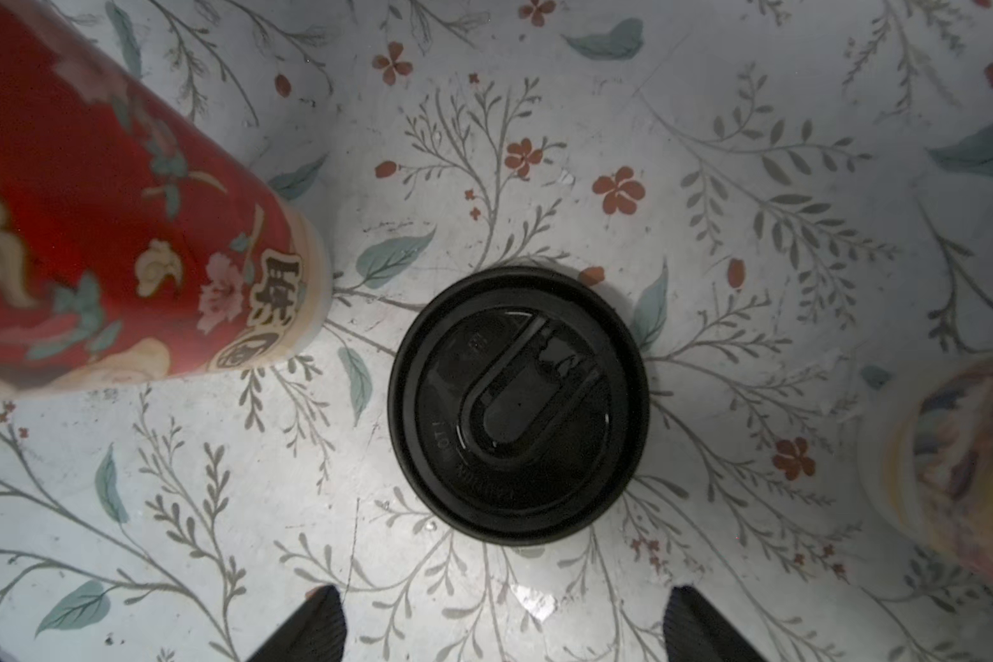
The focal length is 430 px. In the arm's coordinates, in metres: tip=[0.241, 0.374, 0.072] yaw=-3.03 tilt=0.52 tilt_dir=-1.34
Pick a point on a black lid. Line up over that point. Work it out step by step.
Black lid: at (518, 405)
Going straight down, the gripper lands at: (523, 542)
Gap right in the image ≈ -0.001 m
Gap up in the image ≈ 0.041 m
Image right, in the arm's axes = (cos(yaw), sin(yaw)) = (cos(-3.03), sin(-3.03)) = (-0.994, -0.111)
Image up, in the arm's axes = (-sin(yaw), cos(yaw)) = (0.111, -0.994)
Move = gap right × image right + gap up × image up = -0.001 × (-0.994, -0.111) + 0.041 × (0.111, -0.994) = (0.006, -0.041) m
Target = tip + move = (0.241, 0.374) + (0.006, -0.041) = (0.247, 0.333) m
Distance to move = √(0.006² + (-0.041)²) = 0.041 m
Already lined up (within 0.02 m)? 0.041 ≥ 0.02, so no
